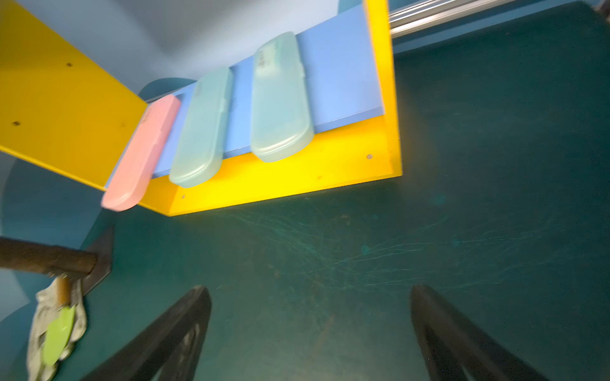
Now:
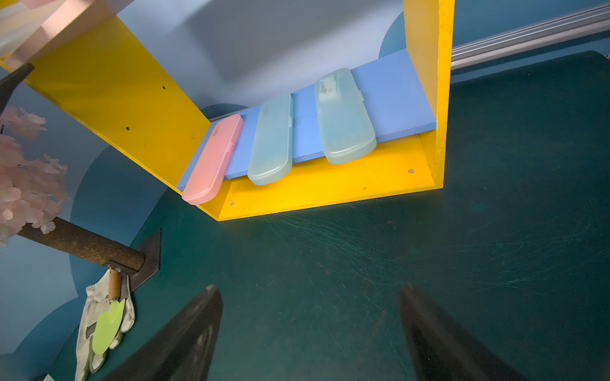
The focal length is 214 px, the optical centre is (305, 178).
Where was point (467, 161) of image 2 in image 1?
[430, 143]
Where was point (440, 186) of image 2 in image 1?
[399, 173]
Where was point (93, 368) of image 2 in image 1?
[44, 380]
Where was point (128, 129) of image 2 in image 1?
[17, 124]
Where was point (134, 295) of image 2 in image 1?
[86, 299]
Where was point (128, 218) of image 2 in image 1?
[78, 214]
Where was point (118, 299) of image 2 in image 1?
[69, 305]
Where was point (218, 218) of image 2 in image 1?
[169, 213]
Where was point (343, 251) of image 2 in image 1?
[294, 250]
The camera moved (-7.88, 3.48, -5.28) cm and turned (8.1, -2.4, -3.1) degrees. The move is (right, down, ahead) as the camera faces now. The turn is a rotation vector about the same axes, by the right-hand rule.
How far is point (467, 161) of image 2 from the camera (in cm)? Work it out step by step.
In image 1: (430, 143)
Lens distortion: small
Corrected for the turn = (430, 143) rotated by (-8.1, 2.4, 3.1) degrees = (442, 180)
Disparity in x = 442 − 467 = -25 px
Pixels from centre = 442 − 305 = 137 px
Depth = (focal length × move right − pixels from centre × move ahead) ÷ disparity = (214 × (-7.88) − 137 × (-5.28)) ÷ (-25) = (-1686.32 − (-723.36)) ÷ (-25) = -962.96 ÷ (-25) = 38.5 cm
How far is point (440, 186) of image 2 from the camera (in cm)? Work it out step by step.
In image 1: (399, 173)
Lens distortion: small
Corrected for the turn = (399, 173) rotated by (-8.1, 2.4, 3.1) degrees = (410, 209)
Disparity in x = 410 − 440 = -30 px
Pixels from centre = 410 − 305 = 105 px
Depth = (focal length × move right − pixels from centre × move ahead) ÷ disparity = (214 × (-7.88) − 105 × (-5.28)) ÷ (-30) = (-1686.32 − (-554.4)) ÷ (-30) = -1131.92 ÷ (-30) = 37.7 cm
